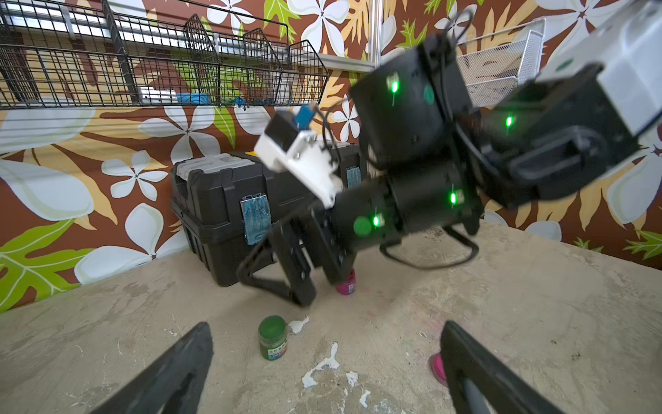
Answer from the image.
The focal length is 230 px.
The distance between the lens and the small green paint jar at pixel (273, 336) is 27 cm.
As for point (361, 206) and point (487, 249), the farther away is point (487, 249).
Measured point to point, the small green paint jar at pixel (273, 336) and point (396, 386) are 15 cm apart.
